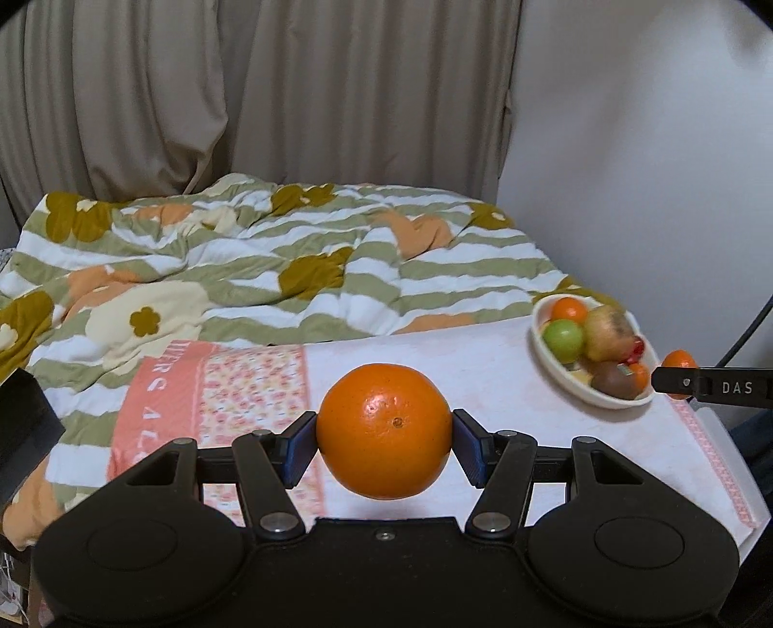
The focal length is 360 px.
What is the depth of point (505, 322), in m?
0.469
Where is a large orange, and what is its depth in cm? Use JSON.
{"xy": [382, 419], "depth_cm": 12.3}
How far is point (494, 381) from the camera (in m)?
0.380
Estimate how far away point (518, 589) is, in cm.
4.4
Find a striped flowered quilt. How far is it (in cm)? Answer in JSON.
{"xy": [245, 262], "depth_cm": 78.7}
